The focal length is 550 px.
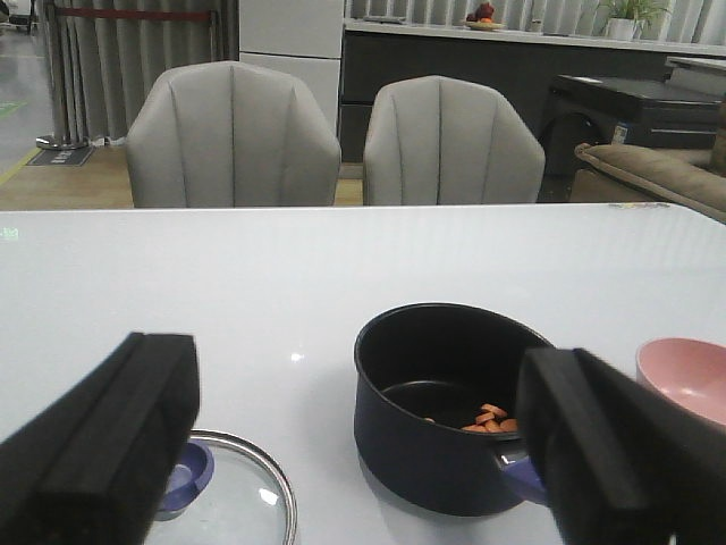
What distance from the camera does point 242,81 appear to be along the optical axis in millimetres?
1347

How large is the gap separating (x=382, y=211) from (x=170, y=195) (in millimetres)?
558

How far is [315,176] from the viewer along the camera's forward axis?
1319 millimetres

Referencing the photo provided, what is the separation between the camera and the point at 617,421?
8.2 cm

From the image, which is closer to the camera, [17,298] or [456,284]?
[17,298]

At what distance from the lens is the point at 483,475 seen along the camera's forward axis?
0.379 metres

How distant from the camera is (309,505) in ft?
1.334

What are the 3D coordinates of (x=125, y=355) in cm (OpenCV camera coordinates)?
(-3.9, 1.8, 9.1)

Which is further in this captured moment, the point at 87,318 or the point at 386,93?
the point at 386,93

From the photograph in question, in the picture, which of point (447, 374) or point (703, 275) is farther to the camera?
point (703, 275)

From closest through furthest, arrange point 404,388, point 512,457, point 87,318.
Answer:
1. point 512,457
2. point 404,388
3. point 87,318

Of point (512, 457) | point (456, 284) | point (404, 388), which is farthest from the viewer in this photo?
point (456, 284)

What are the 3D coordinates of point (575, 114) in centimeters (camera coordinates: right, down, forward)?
(83.3, -52.4, 220.2)

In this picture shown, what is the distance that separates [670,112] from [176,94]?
1.588m

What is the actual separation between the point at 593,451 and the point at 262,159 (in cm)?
132.6

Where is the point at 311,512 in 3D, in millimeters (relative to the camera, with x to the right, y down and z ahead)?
(-38, 190, 401)

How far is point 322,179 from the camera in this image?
1.315m

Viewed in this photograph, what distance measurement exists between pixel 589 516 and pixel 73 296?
67.2 centimetres

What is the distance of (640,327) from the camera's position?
686 mm

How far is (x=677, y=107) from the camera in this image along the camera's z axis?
6.181ft

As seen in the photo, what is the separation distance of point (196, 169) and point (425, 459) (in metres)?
1.078

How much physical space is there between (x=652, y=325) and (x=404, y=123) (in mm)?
841

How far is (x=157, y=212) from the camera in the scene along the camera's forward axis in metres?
0.894
